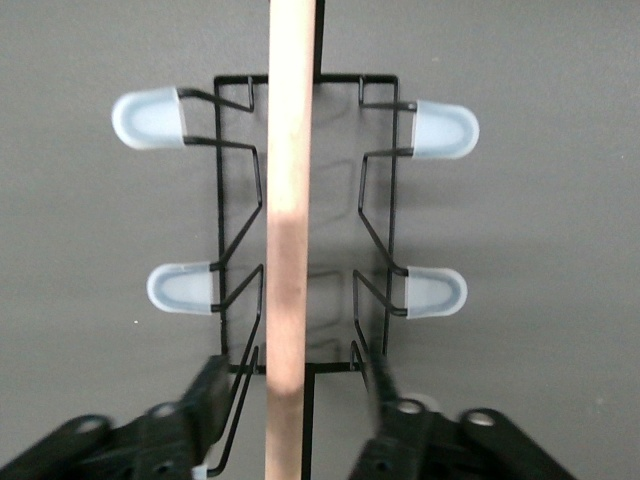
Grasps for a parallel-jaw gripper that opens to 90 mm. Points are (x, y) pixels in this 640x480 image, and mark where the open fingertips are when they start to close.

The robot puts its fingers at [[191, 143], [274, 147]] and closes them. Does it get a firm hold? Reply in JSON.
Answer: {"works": true}

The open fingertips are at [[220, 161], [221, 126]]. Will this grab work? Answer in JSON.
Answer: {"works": true}

